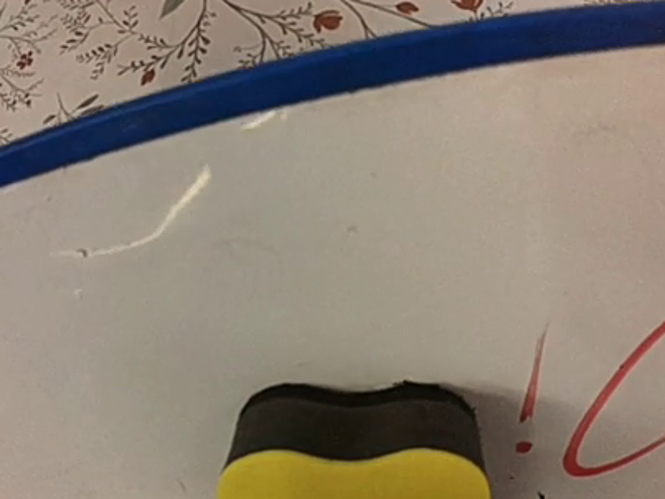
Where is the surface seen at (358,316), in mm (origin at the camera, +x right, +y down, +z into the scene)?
(4, 9, 78)

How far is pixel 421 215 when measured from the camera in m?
0.070

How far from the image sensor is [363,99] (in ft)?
0.209

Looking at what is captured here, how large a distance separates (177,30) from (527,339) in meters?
0.281

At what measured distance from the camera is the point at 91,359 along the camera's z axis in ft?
0.278

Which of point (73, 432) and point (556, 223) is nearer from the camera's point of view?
point (556, 223)

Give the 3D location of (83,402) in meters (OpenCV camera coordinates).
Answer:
(-0.044, 0.026, 0.090)

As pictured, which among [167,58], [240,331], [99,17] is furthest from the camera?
[99,17]

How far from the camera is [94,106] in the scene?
29.1cm

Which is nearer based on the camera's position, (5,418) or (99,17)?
(5,418)

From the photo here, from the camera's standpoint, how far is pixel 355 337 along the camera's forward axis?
0.080 metres

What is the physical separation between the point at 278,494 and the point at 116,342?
1.35 inches

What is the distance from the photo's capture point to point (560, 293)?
0.075m

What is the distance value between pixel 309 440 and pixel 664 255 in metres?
0.056

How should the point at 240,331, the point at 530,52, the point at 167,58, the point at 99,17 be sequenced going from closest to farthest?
the point at 530,52
the point at 240,331
the point at 167,58
the point at 99,17

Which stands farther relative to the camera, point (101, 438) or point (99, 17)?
point (99, 17)

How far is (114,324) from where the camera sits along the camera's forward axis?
81 millimetres

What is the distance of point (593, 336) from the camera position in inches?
3.09

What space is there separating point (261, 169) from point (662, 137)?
5.2 centimetres

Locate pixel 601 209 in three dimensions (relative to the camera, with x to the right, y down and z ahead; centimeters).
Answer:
(3.5, -0.5, 6.8)

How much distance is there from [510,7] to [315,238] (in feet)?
0.797

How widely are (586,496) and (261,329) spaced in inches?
2.91

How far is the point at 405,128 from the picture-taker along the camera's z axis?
0.213 feet
